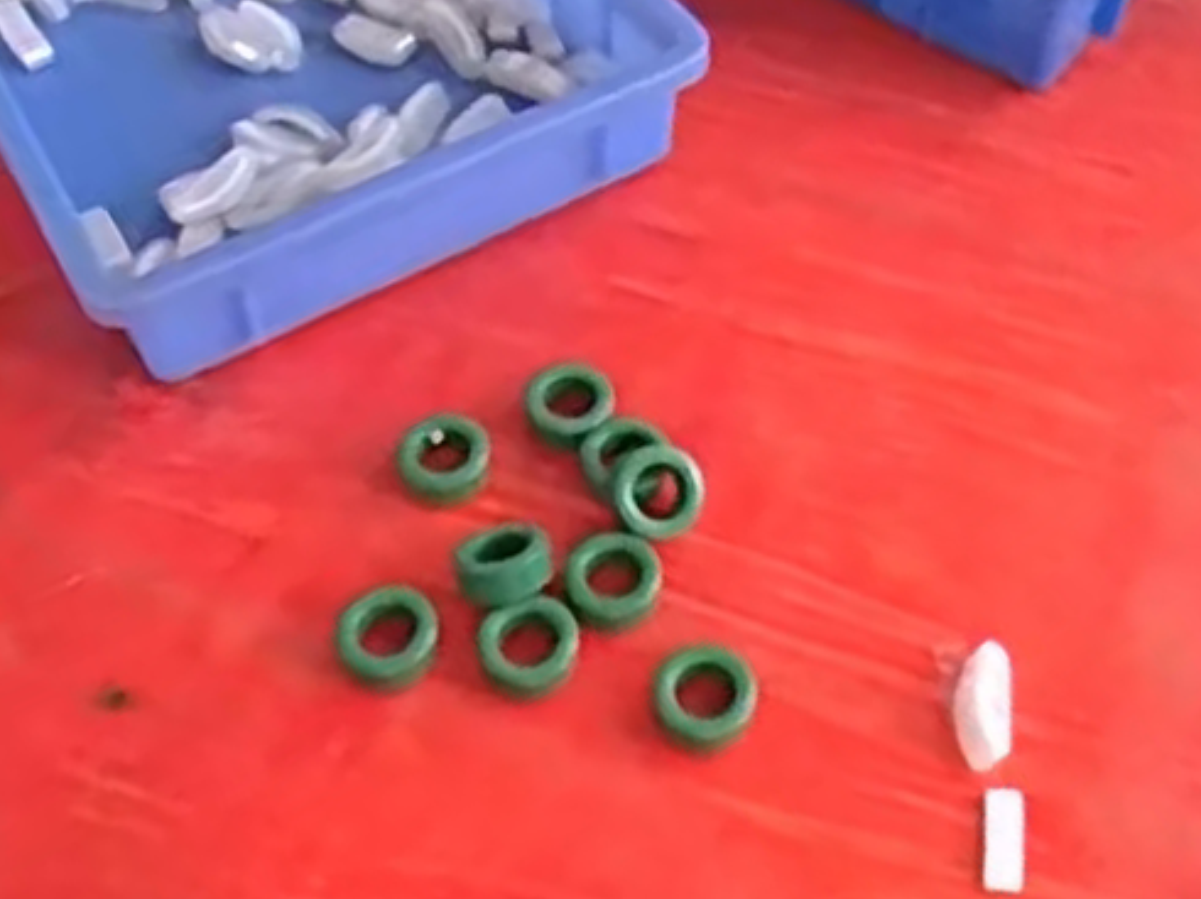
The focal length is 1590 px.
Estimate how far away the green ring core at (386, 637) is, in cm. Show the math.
Edges: (333, 637), (439, 637)
Actual span ~ 3.3 cm
Span in pixels = 439 - 333 = 106 px
Distance from the camera = focal length * actual span / span in pixels = 1590 * 3.3 / 106 = 49.5 cm
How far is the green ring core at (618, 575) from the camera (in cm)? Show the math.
Edges: (613, 530), (613, 631)
Actual span ~ 3.2 cm
Span in pixels = 631 - 530 = 101 px
Distance from the camera = focal length * actual span / span in pixels = 1590 * 3.2 / 101 = 50.4 cm
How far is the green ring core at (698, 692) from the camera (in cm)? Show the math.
Edges: (650, 698), (758, 698)
Actual span ~ 3.3 cm
Span in pixels = 758 - 650 = 108 px
Distance from the camera = focal length * actual span / span in pixels = 1590 * 3.3 / 108 = 48.6 cm
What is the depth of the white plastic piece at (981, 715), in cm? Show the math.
Edges: (982, 642), (982, 775)
Actual span ~ 4.0 cm
Span in pixels = 775 - 642 = 133 px
Distance from the camera = focal length * actual span / span in pixels = 1590 * 4.0 / 133 = 47.8 cm
